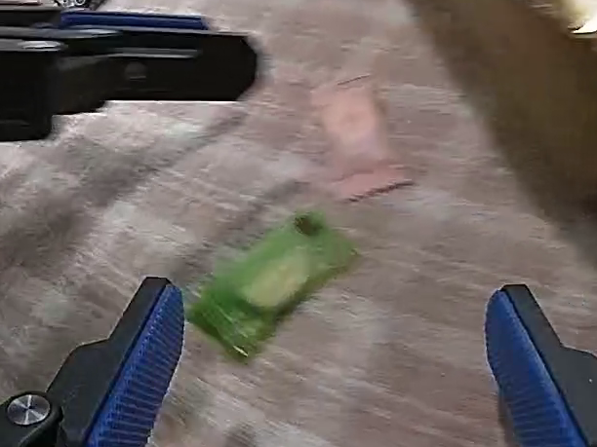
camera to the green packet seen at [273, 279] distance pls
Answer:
16.5 cm.
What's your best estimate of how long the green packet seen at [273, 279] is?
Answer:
4.7 cm.
